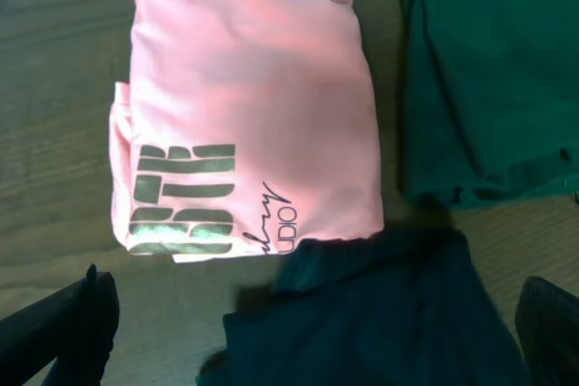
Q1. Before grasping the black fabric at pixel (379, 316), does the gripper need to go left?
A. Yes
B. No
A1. B.

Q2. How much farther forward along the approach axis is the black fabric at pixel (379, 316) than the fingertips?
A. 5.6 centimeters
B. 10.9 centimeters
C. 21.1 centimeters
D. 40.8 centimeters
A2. B.

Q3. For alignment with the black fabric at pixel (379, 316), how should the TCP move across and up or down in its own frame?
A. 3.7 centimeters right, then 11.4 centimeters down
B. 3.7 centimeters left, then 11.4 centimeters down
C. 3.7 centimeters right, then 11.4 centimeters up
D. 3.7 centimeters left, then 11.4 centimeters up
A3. A.

